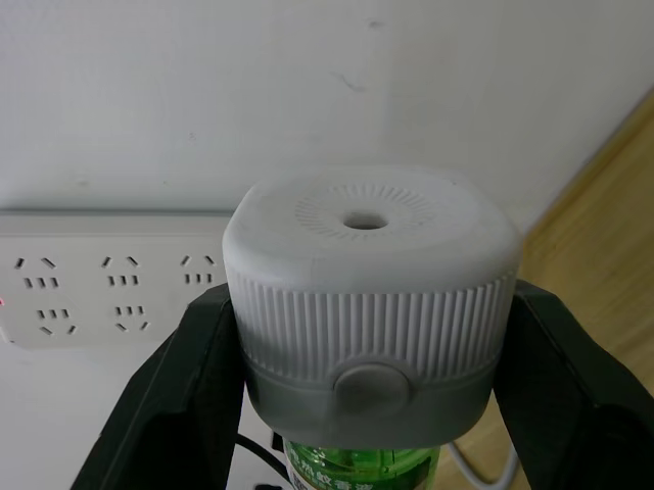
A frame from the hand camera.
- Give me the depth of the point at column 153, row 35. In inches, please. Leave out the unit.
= 7.2
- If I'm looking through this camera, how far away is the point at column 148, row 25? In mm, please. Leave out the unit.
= 178
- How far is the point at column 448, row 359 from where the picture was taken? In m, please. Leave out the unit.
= 0.069
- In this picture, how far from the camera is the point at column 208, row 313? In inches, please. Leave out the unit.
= 3.0
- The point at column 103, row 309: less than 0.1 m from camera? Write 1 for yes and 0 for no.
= 0
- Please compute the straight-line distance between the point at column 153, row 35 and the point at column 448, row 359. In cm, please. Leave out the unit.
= 19.2
